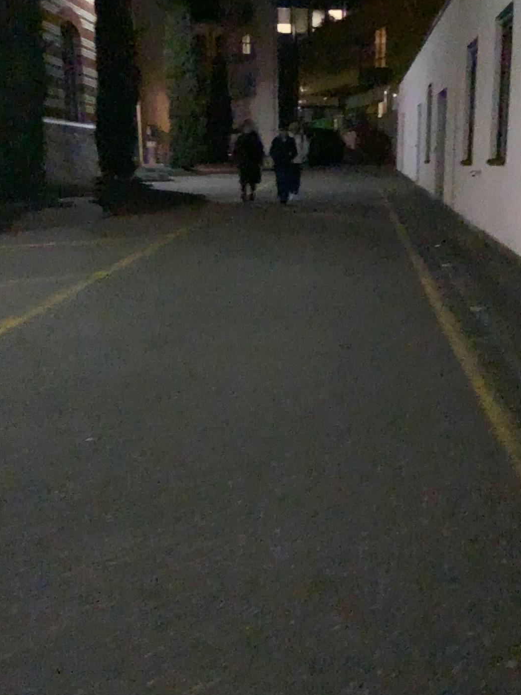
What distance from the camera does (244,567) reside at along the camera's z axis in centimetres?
262

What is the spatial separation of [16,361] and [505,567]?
124 inches

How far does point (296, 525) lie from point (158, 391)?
162 centimetres

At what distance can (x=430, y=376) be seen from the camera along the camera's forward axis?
15.3ft

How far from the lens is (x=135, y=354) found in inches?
196

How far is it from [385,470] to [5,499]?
1560mm

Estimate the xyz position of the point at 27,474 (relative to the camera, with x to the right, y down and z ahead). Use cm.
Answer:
(-96, 52, 329)

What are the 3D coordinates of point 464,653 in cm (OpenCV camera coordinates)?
(57, 85, 220)

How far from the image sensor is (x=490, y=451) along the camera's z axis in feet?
11.9

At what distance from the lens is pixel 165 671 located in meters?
2.12

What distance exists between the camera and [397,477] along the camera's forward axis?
132 inches

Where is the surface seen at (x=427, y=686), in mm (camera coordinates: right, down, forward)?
(435, 884, 2071)

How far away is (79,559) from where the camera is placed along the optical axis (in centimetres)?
264

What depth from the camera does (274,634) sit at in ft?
7.47

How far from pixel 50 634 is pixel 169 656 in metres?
0.36

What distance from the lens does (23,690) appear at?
203 cm

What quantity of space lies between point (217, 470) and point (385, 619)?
3.87ft
